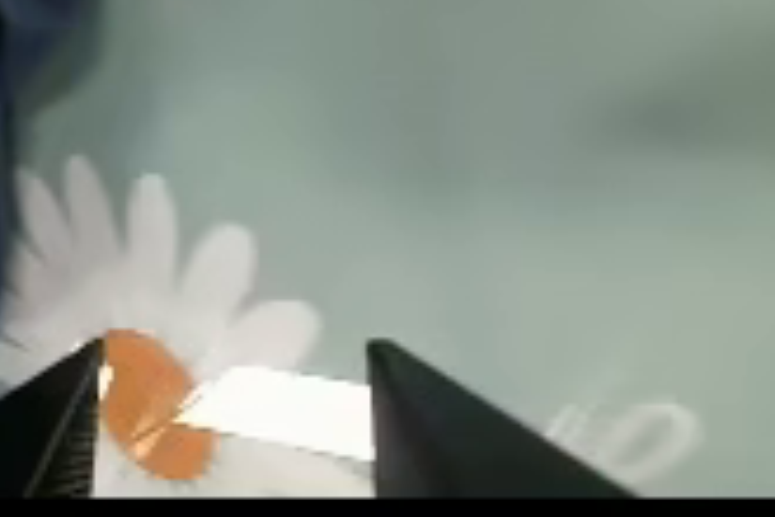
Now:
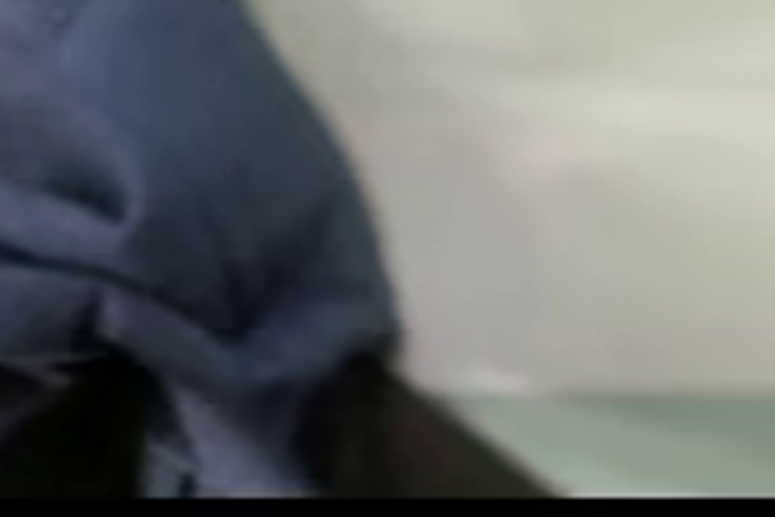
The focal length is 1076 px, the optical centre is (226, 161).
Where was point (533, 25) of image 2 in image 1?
out of view
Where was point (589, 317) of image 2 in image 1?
out of view
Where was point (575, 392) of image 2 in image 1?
out of view
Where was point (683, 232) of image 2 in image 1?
out of view
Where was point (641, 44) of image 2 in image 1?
out of view
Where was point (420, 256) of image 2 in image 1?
out of view
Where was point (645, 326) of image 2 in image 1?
out of view
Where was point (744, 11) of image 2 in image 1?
out of view
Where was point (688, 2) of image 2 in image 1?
out of view
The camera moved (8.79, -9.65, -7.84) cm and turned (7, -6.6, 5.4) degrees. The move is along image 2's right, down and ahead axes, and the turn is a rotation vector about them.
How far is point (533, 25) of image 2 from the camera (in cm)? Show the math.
Same point in image 1: out of view, so can't triangulate
Estimated depth: about 13.9 cm
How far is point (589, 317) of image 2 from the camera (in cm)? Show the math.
Same point in image 1: out of view, so can't triangulate
Estimated depth: about 14.5 cm
